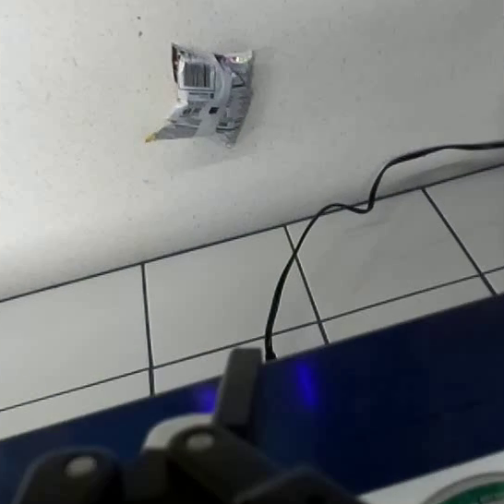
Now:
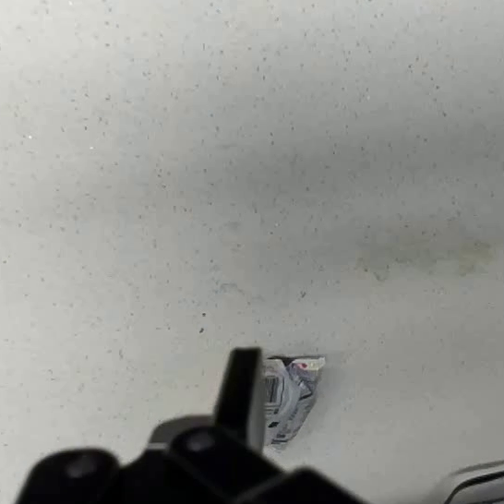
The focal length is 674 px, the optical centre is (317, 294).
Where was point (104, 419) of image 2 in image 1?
[74, 126]
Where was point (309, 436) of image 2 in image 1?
[253, 132]
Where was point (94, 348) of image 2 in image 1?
[51, 57]
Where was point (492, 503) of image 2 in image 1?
[423, 188]
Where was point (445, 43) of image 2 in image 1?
out of view
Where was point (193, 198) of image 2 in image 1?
out of view
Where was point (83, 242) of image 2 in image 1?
out of view
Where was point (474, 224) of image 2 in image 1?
out of view
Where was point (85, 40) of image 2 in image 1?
out of view
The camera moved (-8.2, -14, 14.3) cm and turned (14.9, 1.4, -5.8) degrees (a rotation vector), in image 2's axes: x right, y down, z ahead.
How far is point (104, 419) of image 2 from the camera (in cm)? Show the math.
In image 1: (74, 126)
Lens distortion: small
Without the rotation = (74, 126) rotated by (-14.9, -1.4, 5.8) degrees = (73, 280)
Shift in y = 280 − 419 = -139 px
Pixels from centre = 280 − 294 = -14 px
Depth = (focal length × move down − pixels from centre × move ahead) / shift = (674 × (-14) − (-14) × 14.3) / (-139) = (-9436 − (-200.2)) / (-139) = -9235.8 / (-139) = 66.4 cm
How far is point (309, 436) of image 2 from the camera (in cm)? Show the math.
In image 1: (253, 132)
Lens distortion: small
Without the rotation = (253, 132) rotated by (-14.9, -1.4, 5.8) degrees = (246, 304)
Shift in y = 304 − 436 = -132 px
Pixels from centre = 304 − 294 = 10 px
Depth = (focal length × move down − pixels from centre × move ahead) / shift = (674 × (-14) − 10 × 14.3) / (-132) = (-9436 − 143) / (-132) = -9579 / (-132) = 72.6 cm
